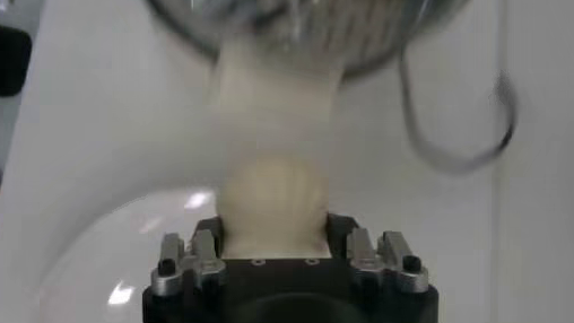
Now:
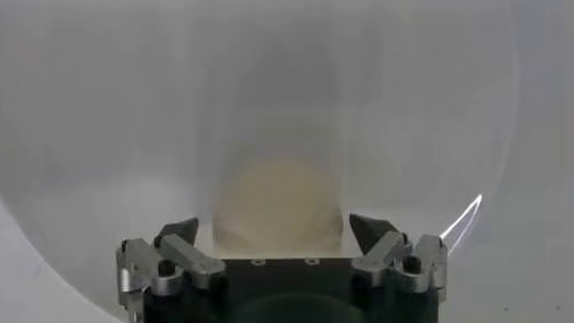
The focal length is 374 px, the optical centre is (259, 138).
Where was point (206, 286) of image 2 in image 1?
on the gripper
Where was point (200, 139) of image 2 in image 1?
out of view
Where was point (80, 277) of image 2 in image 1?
out of view
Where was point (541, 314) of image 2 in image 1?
out of view
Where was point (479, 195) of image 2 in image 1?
out of view
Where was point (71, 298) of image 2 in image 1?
out of view
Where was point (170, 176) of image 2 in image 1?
out of view
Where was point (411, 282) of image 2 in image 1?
on the gripper
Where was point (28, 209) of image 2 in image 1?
out of view
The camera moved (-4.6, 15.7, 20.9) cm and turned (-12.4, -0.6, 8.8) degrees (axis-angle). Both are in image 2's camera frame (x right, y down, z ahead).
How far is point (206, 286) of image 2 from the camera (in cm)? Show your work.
Same point in image 1: it moves with the camera, so can't triangulate
Estimated depth ≈ 14.2 cm
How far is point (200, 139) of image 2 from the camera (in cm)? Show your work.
Same point in image 1: out of view, so can't triangulate
Estimated depth ≈ 22.7 cm
